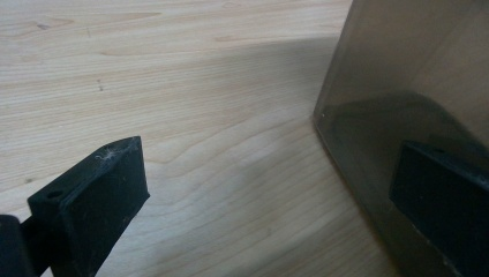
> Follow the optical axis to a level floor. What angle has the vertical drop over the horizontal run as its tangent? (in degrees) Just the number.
52
